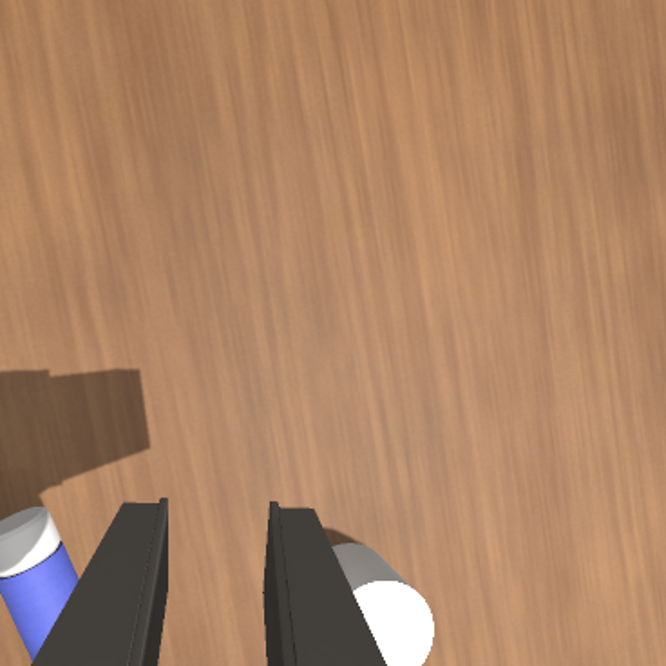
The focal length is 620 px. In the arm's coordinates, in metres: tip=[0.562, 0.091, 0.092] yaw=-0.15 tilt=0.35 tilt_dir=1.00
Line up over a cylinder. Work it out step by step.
Cylinder: pixel (388, 608)
Where the gripper would land: (186, 460)
Gap right in the image: about 0.044 m
Gap up in the image: about -0.029 m
Image right, in the arm's axes = (cos(yaw), sin(yaw)) = (cos(-0.15), sin(-0.15)) = (0.989, -0.149)
Image up, in the arm's axes = (-sin(yaw), cos(yaw)) = (0.149, 0.989)
Move = gap right * image right + gap up * image up = 0.044 * (0.989, -0.149) + (-0.029) * (0.149, 0.989) = (0.039, -0.035) m
New position = tip + move = (0.562, 0.091) + (0.039, -0.035) = (0.601, 0.056) m
Length of the move = sqrt(0.039^2 + (-0.035)^2) = 0.052 m
Lined up to begin with (within 0.02 m)? 0.052 >= 0.02, so no
